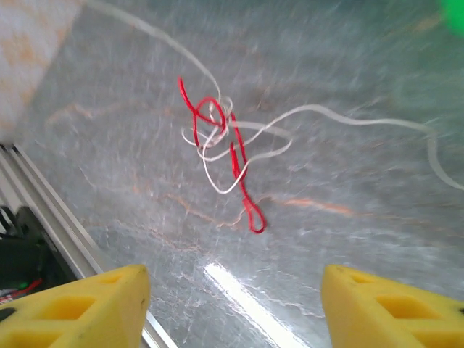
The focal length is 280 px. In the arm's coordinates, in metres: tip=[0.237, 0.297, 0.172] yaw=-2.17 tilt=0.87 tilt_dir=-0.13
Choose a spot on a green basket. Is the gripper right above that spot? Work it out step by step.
Green basket: at (452, 16)
Where the gripper would land: (327, 266)
Offset right in the image: about 0.111 m
Offset up in the image: about 0.181 m
Image right, in the arm's axes = (cos(yaw), sin(yaw)) = (cos(-2.17), sin(-2.17)) = (-0.564, -0.826)
Image up, in the arm's axes = (-sin(yaw), cos(yaw)) = (0.826, -0.564)
Move = offset right * image right + offset up * image up = 0.111 * (-0.564, -0.826) + 0.181 * (0.826, -0.564) = (0.087, -0.194) m
Goal = tip + move = (0.237, 0.297) + (0.087, -0.194) = (0.324, 0.103) m
Distance to move = sqrt(0.087^2 + (-0.194)^2) = 0.213 m
Lined up (within 0.02 m)? 0.213 >= 0.02, so no
